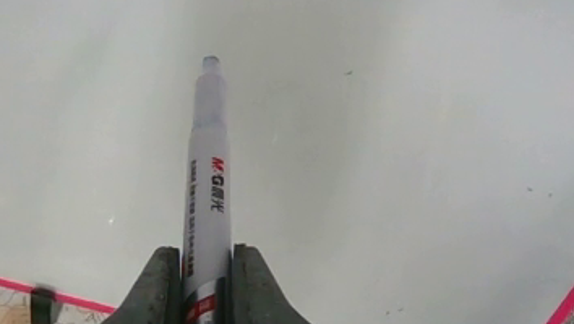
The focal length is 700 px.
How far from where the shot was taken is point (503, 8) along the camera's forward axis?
0.258 meters

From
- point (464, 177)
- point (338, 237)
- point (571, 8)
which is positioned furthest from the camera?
point (338, 237)

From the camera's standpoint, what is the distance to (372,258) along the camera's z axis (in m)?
0.346

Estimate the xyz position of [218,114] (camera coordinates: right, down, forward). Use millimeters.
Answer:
(-16, -11, 160)

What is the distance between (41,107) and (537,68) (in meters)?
0.208

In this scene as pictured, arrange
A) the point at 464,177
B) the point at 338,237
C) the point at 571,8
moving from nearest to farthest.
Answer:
the point at 571,8
the point at 464,177
the point at 338,237

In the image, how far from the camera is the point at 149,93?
30.0 cm

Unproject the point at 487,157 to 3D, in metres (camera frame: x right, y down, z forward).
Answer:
(0.082, -0.001, 0.300)

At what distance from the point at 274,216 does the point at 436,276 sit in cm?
8.5

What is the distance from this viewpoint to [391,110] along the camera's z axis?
292mm

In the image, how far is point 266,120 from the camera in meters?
0.302

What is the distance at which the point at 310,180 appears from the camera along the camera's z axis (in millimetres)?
320

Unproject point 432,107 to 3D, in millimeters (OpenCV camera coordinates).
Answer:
(57, -21, 288)

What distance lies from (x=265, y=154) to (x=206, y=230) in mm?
185

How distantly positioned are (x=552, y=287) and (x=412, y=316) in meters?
0.068

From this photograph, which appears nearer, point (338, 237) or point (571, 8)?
point (571, 8)

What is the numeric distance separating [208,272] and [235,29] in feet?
0.553

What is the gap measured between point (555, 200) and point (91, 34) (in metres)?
0.207

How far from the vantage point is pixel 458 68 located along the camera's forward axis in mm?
276

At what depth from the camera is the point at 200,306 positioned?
0.378ft

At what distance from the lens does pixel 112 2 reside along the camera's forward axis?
0.893ft
